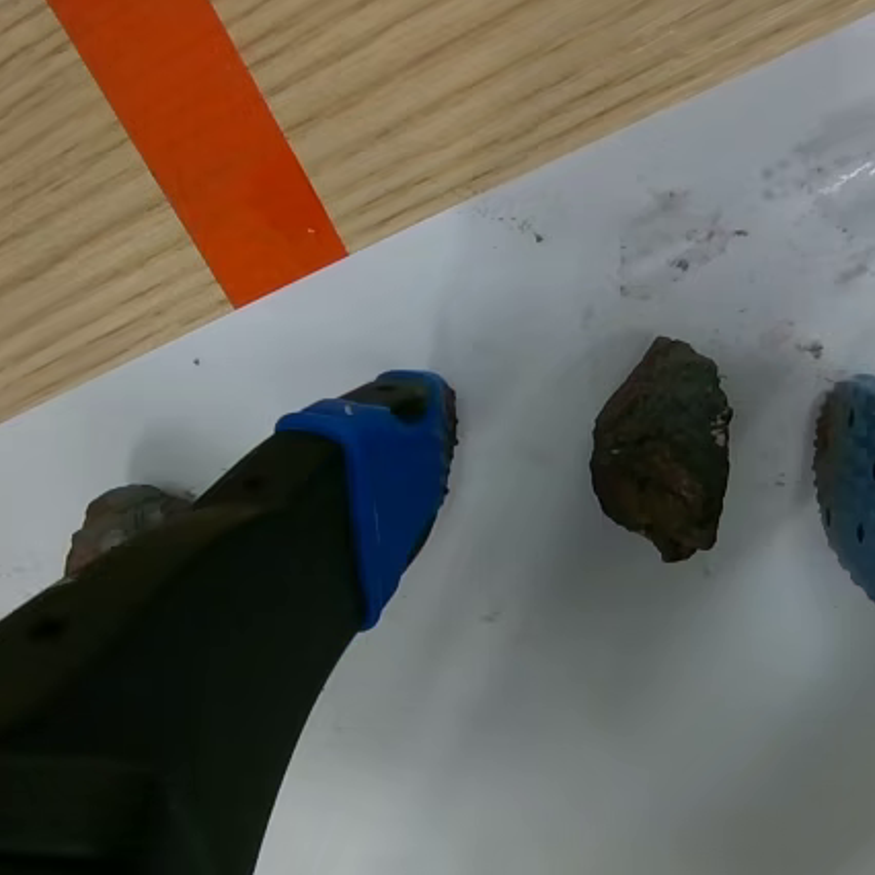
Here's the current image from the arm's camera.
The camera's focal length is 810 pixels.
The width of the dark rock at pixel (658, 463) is 18 mm.
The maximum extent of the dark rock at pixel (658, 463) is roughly 28 mm.
